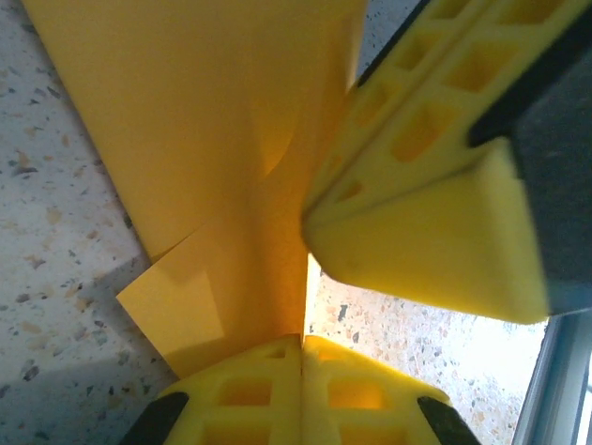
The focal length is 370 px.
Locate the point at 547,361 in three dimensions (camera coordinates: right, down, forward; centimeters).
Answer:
(13.9, 7.7, 19.9)

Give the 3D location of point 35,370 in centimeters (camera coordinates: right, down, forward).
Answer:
(-5.0, 2.8, 6.9)

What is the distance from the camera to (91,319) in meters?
0.075

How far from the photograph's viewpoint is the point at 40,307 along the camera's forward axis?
0.071m

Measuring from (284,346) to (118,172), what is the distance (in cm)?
5.5

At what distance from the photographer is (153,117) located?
90 millimetres

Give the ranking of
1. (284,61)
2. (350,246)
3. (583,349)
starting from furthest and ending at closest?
(583,349), (284,61), (350,246)

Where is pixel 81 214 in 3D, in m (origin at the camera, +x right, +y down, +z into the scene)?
(-0.046, -0.002, 0.078)

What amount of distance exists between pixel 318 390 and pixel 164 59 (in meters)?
0.087

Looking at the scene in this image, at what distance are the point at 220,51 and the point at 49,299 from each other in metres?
0.077

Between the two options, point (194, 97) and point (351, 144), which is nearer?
point (351, 144)

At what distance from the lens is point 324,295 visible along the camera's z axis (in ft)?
0.363

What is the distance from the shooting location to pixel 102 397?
0.074 meters

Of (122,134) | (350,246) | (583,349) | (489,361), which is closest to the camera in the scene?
(350,246)

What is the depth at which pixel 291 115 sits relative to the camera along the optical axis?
4.52 inches

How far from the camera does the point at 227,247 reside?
3.68 inches

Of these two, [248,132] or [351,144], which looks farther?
[248,132]

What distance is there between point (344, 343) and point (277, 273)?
0.032 m

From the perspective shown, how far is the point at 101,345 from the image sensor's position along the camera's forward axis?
7.5 centimetres

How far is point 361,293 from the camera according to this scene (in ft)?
0.391

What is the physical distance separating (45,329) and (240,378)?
39 mm

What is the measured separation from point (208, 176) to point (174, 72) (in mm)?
29

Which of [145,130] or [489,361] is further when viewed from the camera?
[489,361]
